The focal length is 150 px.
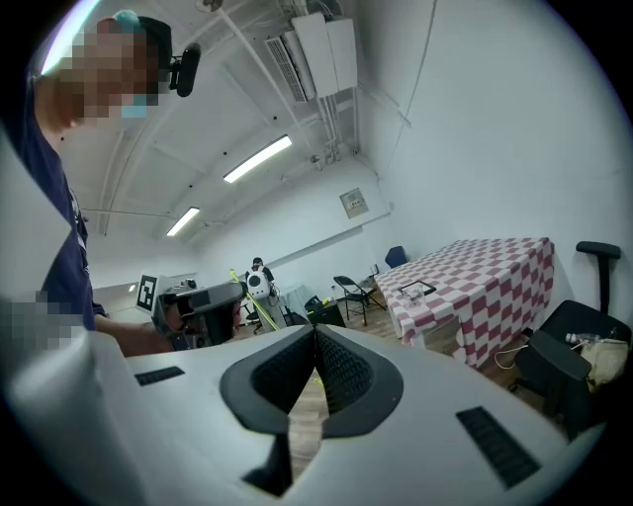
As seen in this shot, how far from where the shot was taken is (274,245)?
3.548m

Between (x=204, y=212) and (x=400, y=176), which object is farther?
(x=204, y=212)

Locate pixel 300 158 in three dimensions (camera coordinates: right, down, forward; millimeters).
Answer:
(-342, -1988, 2862)

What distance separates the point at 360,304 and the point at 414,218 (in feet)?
5.875

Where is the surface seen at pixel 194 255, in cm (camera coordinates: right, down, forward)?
(-402.9, 10.5, 415.4)

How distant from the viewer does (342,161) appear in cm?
306.2

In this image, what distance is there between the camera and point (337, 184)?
10.237 ft

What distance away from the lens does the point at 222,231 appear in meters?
3.924

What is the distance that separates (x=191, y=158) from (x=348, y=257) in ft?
11.662

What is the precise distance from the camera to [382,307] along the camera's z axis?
85.74 inches

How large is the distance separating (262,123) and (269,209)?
196.0cm

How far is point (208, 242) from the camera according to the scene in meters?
4.092

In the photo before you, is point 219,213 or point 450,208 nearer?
point 450,208

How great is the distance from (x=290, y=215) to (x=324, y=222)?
2.749 ft

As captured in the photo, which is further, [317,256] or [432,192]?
[317,256]

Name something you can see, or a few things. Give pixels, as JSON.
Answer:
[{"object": "stick", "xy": [257, 305]}]

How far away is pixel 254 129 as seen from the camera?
1912mm

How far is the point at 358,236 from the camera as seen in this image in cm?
311.6
